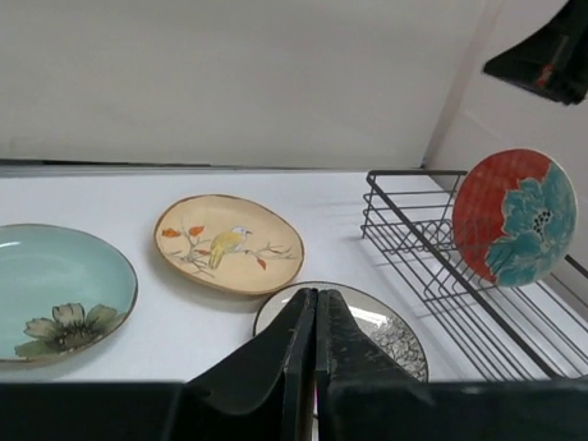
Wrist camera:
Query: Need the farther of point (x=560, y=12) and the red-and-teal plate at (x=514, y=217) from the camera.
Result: red-and-teal plate at (x=514, y=217)
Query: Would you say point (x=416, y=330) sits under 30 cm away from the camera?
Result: no
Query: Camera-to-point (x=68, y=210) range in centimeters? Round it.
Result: 66
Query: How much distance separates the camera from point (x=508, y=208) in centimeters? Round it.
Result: 76
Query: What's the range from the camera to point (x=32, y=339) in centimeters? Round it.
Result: 49
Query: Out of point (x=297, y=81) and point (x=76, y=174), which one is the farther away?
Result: point (x=297, y=81)
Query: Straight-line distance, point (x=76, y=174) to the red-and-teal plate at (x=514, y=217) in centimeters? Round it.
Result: 65
